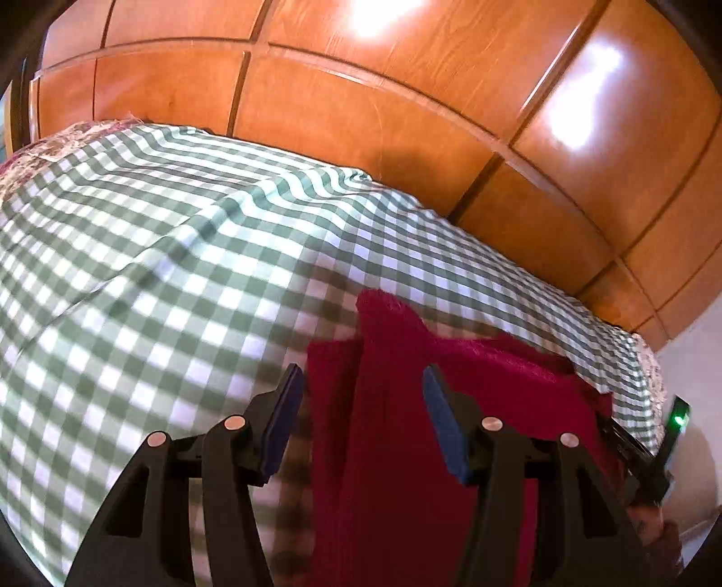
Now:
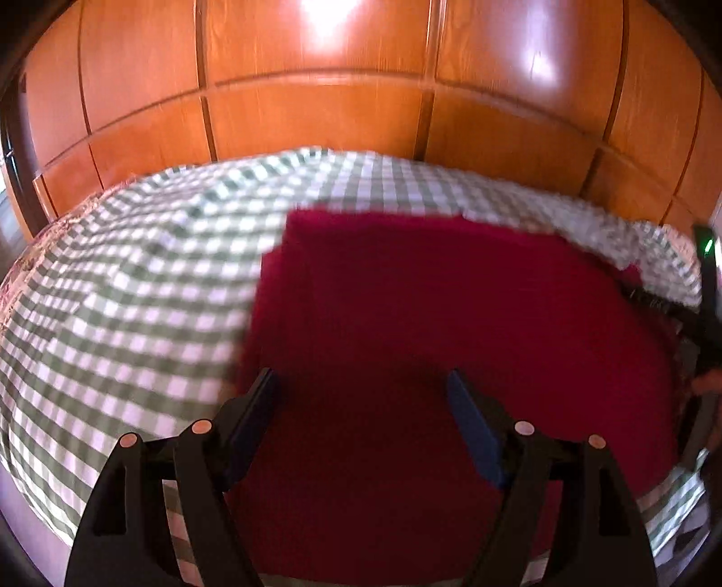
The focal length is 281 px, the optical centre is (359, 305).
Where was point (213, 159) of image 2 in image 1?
[229, 129]
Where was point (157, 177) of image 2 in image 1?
[159, 130]
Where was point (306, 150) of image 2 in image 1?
[347, 169]
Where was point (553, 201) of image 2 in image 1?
[563, 309]
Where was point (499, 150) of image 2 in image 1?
[530, 235]
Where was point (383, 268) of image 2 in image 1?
hidden
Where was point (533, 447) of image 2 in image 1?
on the gripper
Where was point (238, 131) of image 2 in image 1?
[272, 109]
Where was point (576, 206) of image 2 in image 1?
[578, 315]
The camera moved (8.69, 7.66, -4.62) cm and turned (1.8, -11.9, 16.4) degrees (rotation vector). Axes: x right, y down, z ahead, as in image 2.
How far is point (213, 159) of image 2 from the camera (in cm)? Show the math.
Same point in image 1: (229, 129)
Lens distortion: too large to triangulate
Estimated depth ≈ 42.9 cm
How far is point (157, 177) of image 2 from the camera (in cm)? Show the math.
Same point in image 1: (159, 130)
Lens distortion: too large to triangulate
Estimated depth ≈ 35.5 cm
